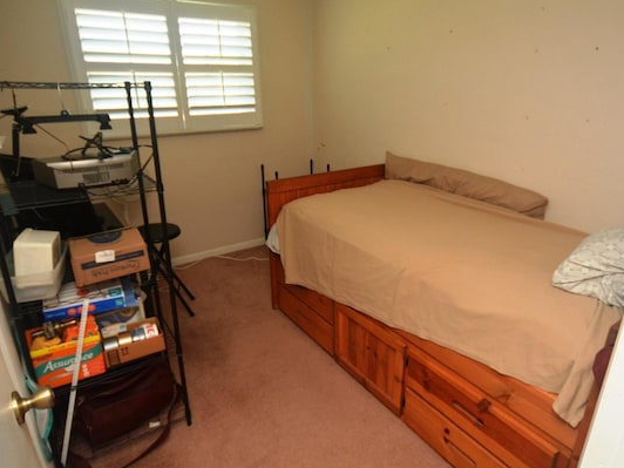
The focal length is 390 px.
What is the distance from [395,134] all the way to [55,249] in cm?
233

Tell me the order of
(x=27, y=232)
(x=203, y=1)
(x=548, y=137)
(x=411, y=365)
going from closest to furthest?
(x=27, y=232) < (x=411, y=365) < (x=548, y=137) < (x=203, y=1)

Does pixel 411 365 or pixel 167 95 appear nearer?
pixel 411 365

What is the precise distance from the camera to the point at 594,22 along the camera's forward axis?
5.64 ft

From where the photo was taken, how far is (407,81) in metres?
2.76

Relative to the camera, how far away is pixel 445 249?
1702 millimetres

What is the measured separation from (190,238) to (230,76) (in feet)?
4.61

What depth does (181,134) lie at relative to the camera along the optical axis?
3.12 m

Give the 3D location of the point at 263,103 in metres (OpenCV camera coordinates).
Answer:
(-0.43, -1.16, 3.46)

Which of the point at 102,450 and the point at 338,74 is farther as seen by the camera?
the point at 338,74

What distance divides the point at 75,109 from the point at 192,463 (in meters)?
2.39

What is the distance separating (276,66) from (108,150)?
7.33 feet

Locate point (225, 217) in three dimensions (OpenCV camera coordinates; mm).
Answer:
(-771, -150, 3549)

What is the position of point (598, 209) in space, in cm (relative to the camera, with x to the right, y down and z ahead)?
(144, -12, 185)

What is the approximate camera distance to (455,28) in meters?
2.35

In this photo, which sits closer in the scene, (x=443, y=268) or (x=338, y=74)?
(x=443, y=268)

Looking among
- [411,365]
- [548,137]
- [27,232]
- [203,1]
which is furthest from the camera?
[203,1]

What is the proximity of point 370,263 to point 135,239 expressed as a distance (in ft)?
3.26

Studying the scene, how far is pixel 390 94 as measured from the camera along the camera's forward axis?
2.93 m

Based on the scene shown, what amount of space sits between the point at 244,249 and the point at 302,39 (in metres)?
2.01

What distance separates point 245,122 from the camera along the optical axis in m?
3.38

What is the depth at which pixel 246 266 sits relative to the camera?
3.39 meters

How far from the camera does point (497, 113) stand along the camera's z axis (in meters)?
2.22
